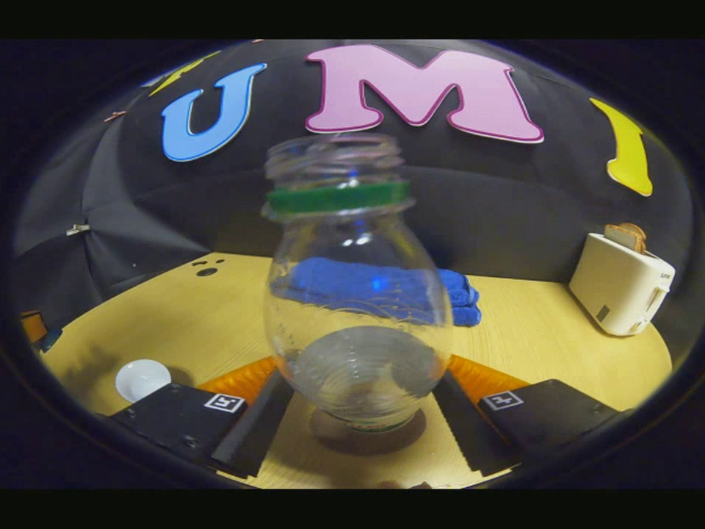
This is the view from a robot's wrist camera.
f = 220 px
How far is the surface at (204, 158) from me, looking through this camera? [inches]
About 14 inches from the camera.
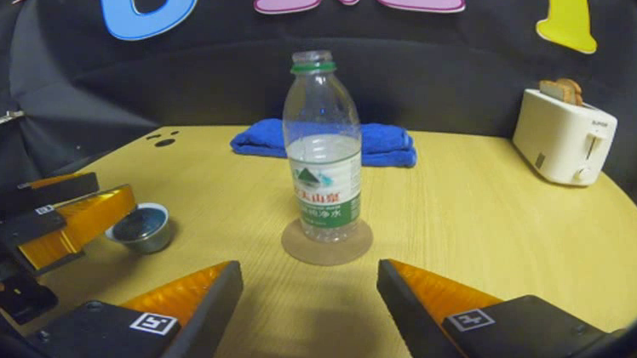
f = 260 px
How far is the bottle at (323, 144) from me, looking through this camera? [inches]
About 8 inches from the camera.
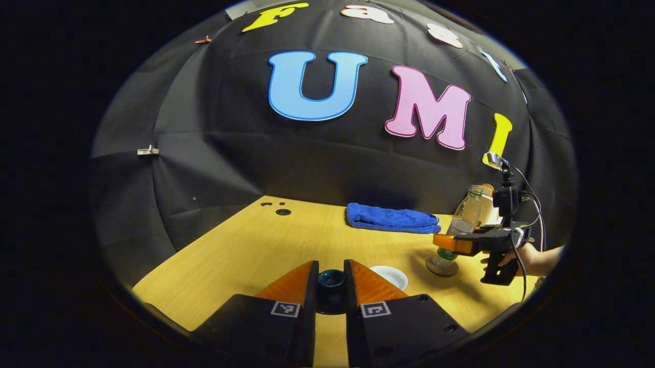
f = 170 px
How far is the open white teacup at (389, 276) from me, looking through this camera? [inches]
About 10 inches from the camera.
